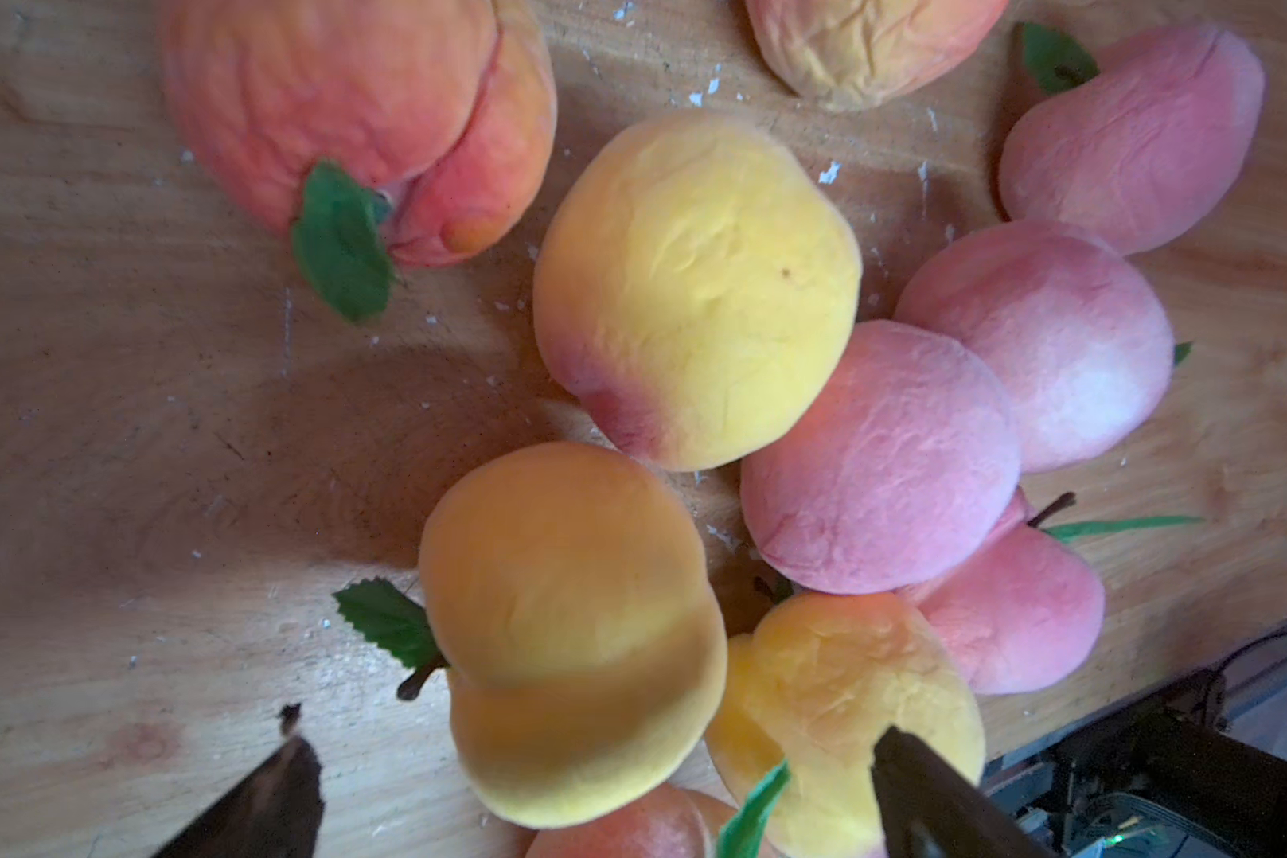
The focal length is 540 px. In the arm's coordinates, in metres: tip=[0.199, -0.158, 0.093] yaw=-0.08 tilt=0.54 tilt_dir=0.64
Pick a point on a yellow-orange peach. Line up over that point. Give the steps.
Yellow-orange peach: at (576, 629)
Spot straight below the gripper: (559, 738)
Gap right in the image: about 0.003 m
Gap up in the image: about 0.019 m
Image right, in the arm's axes = (cos(yaw), sin(yaw)) = (cos(-0.08), sin(-0.08)) = (0.997, -0.080)
Image up, in the arm's axes = (-sin(yaw), cos(yaw)) = (0.080, 0.997)
Move = gap right * image right + gap up * image up = 0.003 * (0.997, -0.080) + 0.019 * (0.080, 0.997) = (0.005, 0.019) m
Target = tip + move = (0.199, -0.158) + (0.005, 0.019) = (0.204, -0.139) m
Distance to move = sqrt(0.005^2 + 0.019^2) = 0.01965 m
Lined up before moving (within 0.02 m)? 0.01965 < 0.02, so yes
